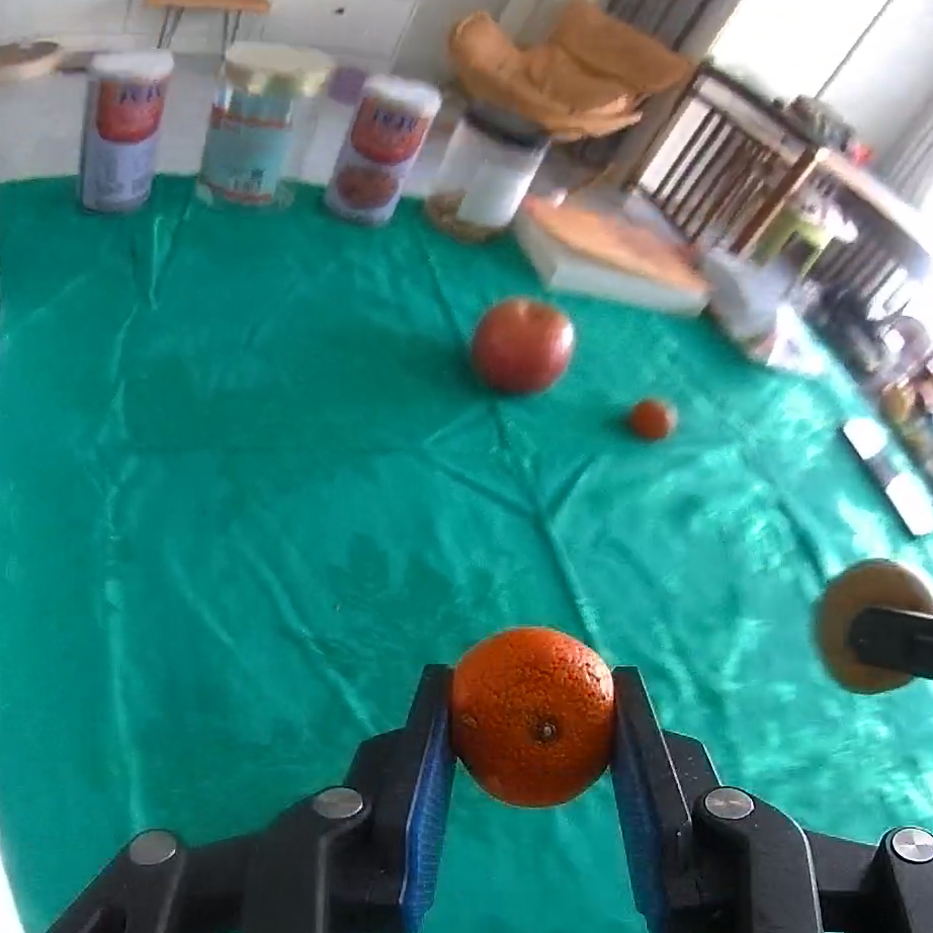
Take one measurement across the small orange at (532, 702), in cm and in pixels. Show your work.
True size: about 3.4 cm
Edge pixels: (532, 626), (532, 806)
Size in the image = 806 - 626 = 180 px
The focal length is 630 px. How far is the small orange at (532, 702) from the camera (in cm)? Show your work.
Depth = focal length * true size / size in the image = 630 * 3.4 / 180 = 11.9 cm
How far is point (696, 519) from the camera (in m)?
0.442
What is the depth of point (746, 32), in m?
1.885
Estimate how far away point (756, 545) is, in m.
0.457
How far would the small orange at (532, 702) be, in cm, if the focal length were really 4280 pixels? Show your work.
Depth = focal length * true size / size in the image = 4280 * 3.4 / 180 = 80.8 cm
